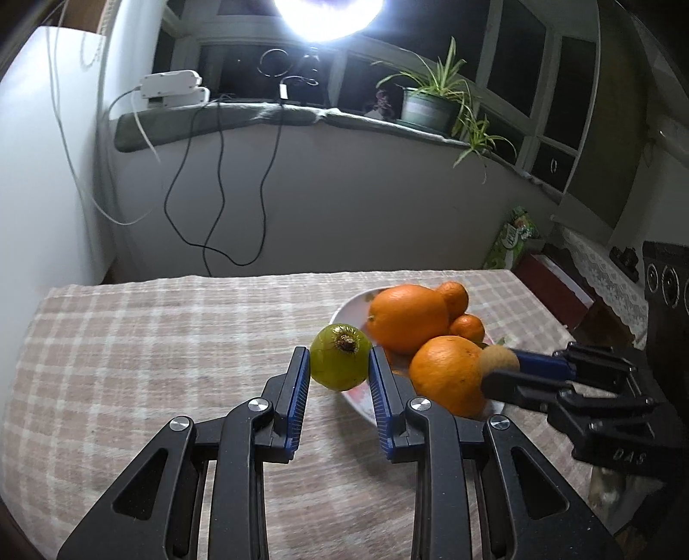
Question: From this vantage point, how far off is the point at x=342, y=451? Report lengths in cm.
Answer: Around 17.2 cm.

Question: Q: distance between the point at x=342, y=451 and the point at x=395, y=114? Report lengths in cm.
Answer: Approximately 136.7 cm.

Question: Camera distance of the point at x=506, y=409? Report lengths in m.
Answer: Around 0.216 m.

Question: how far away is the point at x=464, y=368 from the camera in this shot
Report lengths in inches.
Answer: Roughly 6.7 in.

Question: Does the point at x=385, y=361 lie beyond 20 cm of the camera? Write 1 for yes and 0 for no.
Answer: 0

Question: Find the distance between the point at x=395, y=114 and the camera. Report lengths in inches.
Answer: Roughly 43.0 in from the viewpoint.

